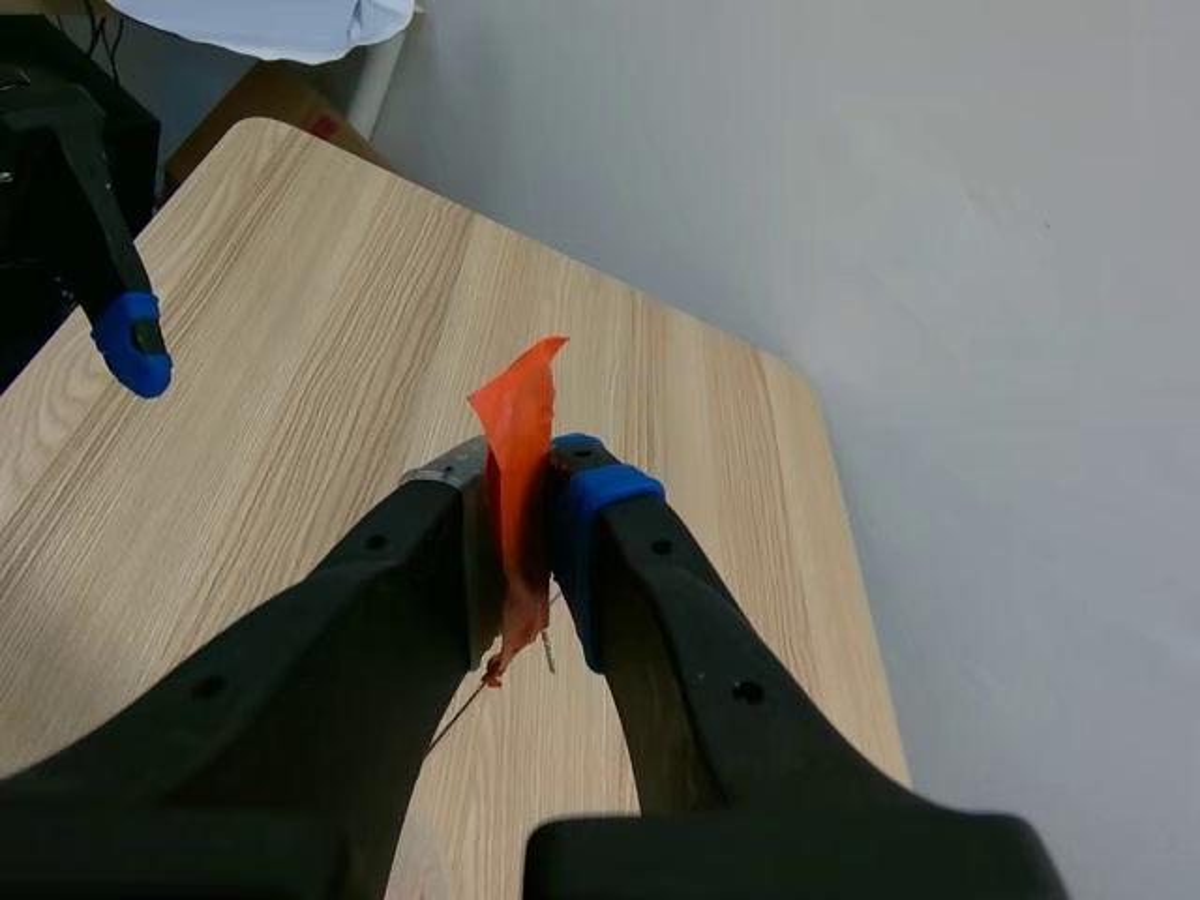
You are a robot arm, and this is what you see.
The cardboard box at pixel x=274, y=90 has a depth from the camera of 0.907 meters.
